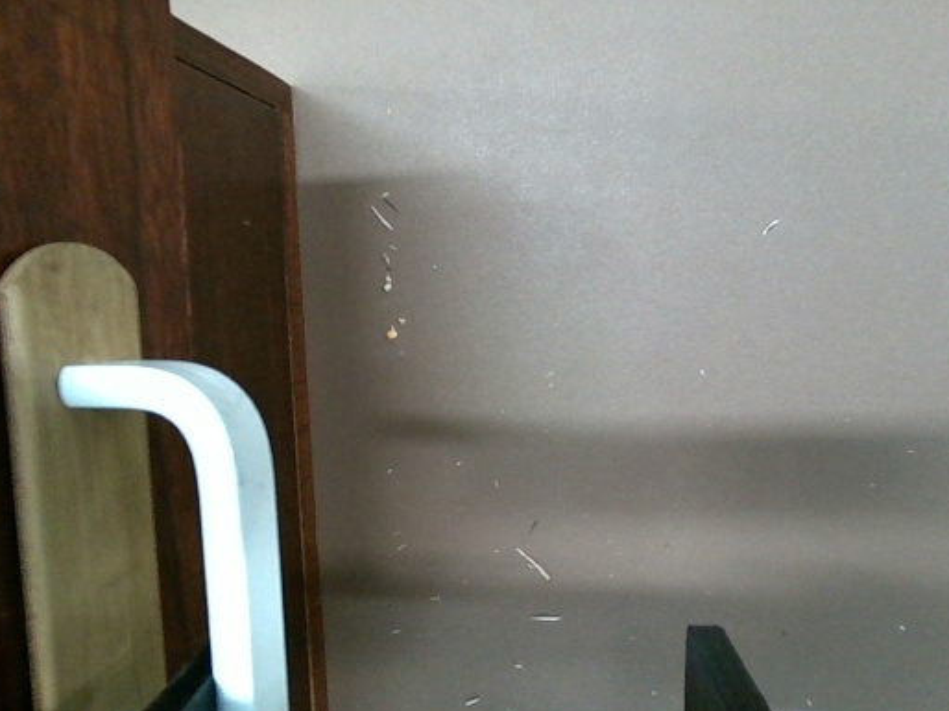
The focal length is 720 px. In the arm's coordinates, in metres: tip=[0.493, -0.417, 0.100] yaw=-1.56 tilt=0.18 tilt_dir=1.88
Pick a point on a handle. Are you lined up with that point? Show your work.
Handle: at (224, 534)
Going straight down, the gripper lands at: (546, 500)
Gap right in the image ≈ -0.031 m
Gap up in the image ≈ 0.042 m (as if seen from straight overhead; perspective puts the point's pixel below the landing spot)
Image right, in the arm's axes = (cos(yaw), sin(yaw)) = (cos(-1.56), sin(-1.56)) = (0.011, -1.000)
Image up, in the arm's axes = (-sin(yaw), cos(yaw)) = (1.000, 0.011)
Move = gap right × image right + gap up × image up = -0.031 × (0.011, -1.000) + 0.042 × (1.000, 0.011) = (0.042, 0.031) m
Goal = tip + move = (0.493, -0.417) + (0.042, 0.031) = (0.535, -0.386) m
Distance to move = √(0.042² + 0.031²) = 0.052 m
Lined up (within 0.02 m)? 0.052 ≥ 0.02, so no
